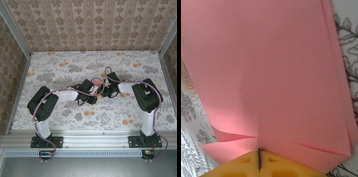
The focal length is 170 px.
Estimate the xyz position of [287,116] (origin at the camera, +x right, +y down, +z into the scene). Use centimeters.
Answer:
(0.7, 1.1, 6.8)

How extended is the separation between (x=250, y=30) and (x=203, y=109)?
83 mm

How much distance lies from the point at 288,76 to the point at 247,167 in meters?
0.041

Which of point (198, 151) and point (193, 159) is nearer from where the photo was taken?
point (198, 151)

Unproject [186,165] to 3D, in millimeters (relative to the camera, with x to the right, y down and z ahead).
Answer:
(-127, 118, 253)

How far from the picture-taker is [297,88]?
61mm

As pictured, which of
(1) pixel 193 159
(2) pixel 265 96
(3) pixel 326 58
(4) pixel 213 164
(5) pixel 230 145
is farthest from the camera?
(1) pixel 193 159

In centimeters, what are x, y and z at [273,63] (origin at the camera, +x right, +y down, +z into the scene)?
(0.1, -0.9, 6.4)

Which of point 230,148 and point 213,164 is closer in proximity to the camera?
point 230,148

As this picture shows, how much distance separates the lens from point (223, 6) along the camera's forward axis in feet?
0.232

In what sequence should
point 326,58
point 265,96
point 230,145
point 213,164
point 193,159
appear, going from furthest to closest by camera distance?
point 193,159 > point 213,164 > point 230,145 > point 265,96 > point 326,58

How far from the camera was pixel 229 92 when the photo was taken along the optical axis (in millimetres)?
91

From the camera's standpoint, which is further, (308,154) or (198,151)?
(198,151)

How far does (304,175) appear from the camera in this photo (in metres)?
0.065

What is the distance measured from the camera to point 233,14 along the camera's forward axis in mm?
68

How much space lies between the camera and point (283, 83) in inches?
2.52

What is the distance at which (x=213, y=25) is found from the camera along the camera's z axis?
80 millimetres

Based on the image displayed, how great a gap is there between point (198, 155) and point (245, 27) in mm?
168

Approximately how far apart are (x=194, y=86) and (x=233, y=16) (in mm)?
73

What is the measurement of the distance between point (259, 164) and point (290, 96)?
1.29 inches

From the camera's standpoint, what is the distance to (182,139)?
0.681 feet

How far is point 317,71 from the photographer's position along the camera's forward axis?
0.053 meters

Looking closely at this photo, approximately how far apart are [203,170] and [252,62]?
0.176 metres
